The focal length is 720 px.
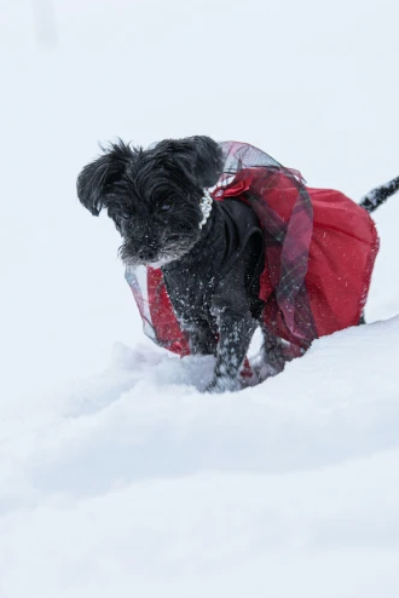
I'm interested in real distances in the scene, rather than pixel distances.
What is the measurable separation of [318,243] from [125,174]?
0.78 m

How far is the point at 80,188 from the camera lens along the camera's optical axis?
263 cm

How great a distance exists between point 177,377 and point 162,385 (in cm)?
16

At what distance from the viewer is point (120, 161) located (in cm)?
260

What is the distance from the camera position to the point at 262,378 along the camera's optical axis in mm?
3069

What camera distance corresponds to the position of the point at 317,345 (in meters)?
2.64

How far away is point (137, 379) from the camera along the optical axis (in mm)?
2957

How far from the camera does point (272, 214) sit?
107 inches

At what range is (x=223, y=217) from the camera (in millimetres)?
2666

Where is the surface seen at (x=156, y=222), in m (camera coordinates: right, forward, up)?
(-0.16, 2.58, 0.28)

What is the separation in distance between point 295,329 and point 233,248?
0.46 meters

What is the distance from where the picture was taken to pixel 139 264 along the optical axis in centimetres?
266

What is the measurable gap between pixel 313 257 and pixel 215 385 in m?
0.62

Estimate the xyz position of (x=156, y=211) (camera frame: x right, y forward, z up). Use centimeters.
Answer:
(-16, 259, 32)

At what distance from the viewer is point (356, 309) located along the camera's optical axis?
2837mm

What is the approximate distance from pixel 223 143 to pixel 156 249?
0.52 meters

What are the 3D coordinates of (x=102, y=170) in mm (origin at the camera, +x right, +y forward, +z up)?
(-352, 2572, 467)
